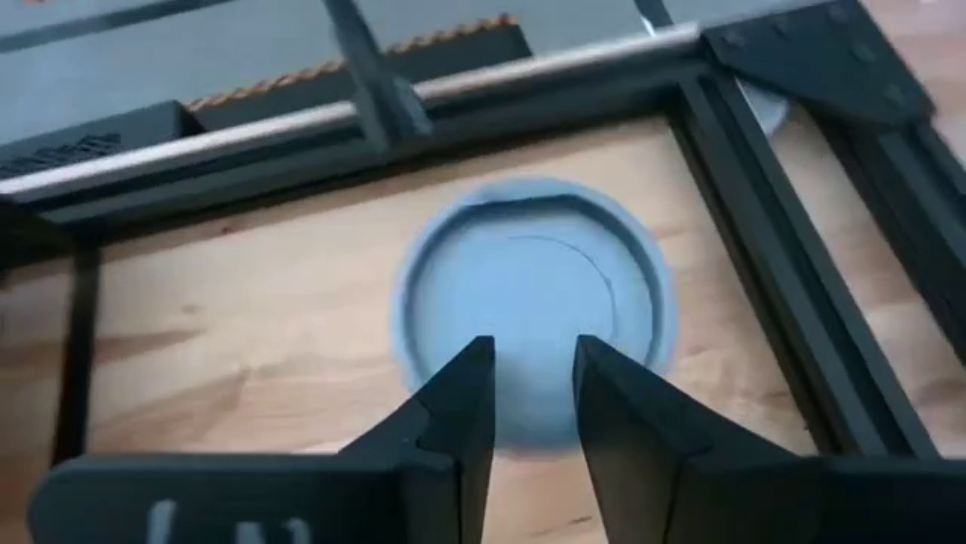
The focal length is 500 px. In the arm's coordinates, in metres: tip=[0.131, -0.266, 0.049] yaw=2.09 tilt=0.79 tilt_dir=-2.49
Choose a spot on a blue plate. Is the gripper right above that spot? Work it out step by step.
Blue plate: at (529, 287)
Spot straight below the gripper: (541, 375)
Offset right in the picture ≈ -0.003 m
Offset up in the picture ≈ 0.023 m
Picture right, in the arm's axes = (cos(yaw), sin(yaw)) = (cos(2.09), sin(2.09)) = (-0.496, 0.868)
Picture up, in the arm's axes = (-sin(yaw), cos(yaw)) = (-0.868, -0.496)
Move = offset right × picture right + offset up × picture up = -0.003 × (-0.496, 0.868) + 0.023 × (-0.868, -0.496) = (-0.018, -0.014) m
Target = tip + move = (0.131, -0.266) + (-0.018, -0.014) = (0.113, -0.280) m
Length of the move = √((-0.018)² + (-0.014)²) = 0.023 m
Lined up (within 0.02 m)? 0.023 ≥ 0.02, so no
